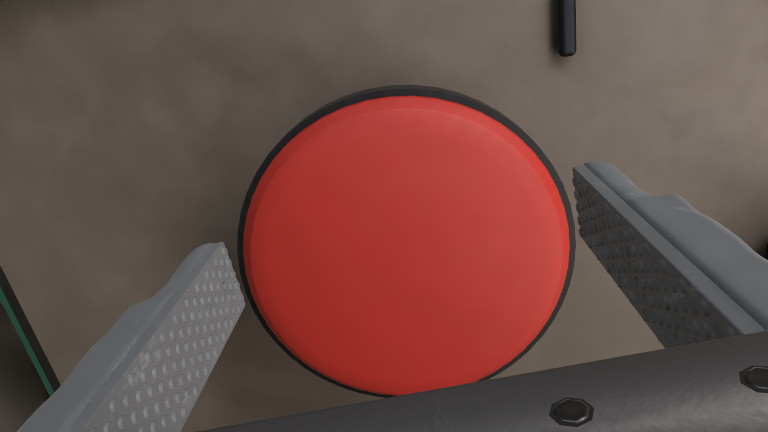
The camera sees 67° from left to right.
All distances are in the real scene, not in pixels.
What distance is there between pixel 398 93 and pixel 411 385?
187 mm

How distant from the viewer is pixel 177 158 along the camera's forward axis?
1.436 ft

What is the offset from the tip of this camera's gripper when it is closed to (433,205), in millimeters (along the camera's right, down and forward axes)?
(23, -13, 148)

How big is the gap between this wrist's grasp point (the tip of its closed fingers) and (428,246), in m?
0.159

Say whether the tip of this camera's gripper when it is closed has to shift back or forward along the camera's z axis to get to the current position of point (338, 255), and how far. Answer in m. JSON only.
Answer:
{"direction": "forward", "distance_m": 0.161}

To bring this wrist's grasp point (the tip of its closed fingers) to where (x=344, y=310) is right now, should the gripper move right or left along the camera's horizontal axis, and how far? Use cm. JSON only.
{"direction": "left", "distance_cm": 3.0}

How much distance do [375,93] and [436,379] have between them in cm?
18.5

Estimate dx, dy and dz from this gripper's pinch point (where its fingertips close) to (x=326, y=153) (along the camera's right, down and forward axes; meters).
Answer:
(-0.037, -0.042, 0.140)

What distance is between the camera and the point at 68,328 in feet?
1.612

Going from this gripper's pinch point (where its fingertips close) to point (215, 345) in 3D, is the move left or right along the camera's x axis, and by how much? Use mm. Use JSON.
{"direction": "left", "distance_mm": 53}

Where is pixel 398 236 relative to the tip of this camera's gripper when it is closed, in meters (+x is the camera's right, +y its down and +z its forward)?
(0.003, 0.005, 0.156)

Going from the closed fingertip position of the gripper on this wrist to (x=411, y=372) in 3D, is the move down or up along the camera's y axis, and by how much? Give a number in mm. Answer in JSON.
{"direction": "down", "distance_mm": 93}

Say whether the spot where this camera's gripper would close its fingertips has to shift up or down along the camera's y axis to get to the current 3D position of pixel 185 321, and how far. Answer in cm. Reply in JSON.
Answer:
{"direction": "down", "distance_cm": 2.0}

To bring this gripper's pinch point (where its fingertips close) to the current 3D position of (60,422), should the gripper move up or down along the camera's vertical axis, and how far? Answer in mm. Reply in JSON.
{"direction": "down", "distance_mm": 31}

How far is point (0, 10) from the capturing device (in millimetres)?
404

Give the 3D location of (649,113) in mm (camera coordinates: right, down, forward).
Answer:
(191, -74, 418)

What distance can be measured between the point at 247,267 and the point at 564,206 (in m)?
0.195

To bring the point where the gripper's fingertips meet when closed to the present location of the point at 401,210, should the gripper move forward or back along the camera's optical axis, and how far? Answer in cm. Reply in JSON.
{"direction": "forward", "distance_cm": 15.0}

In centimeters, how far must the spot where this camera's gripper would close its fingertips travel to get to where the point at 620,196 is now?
6.8

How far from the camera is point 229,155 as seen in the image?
43.6 cm
